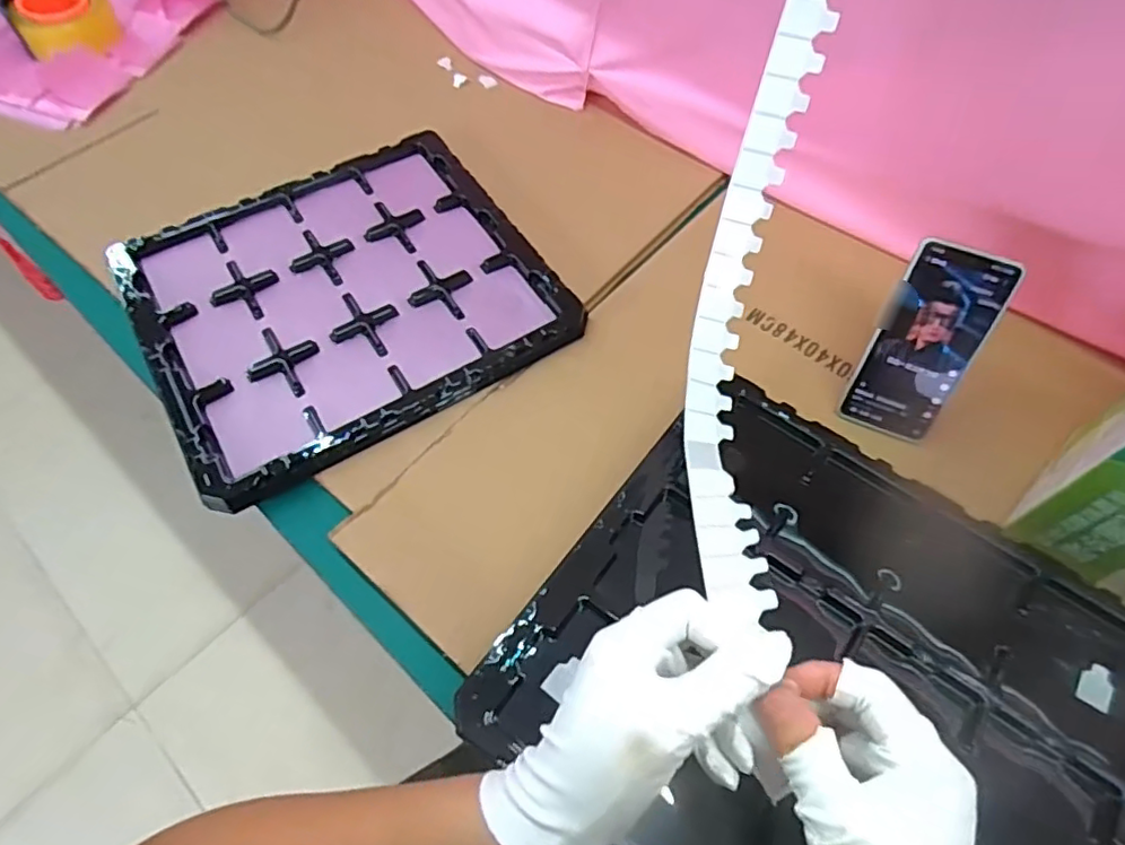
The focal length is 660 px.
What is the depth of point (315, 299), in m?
0.646
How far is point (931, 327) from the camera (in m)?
0.544
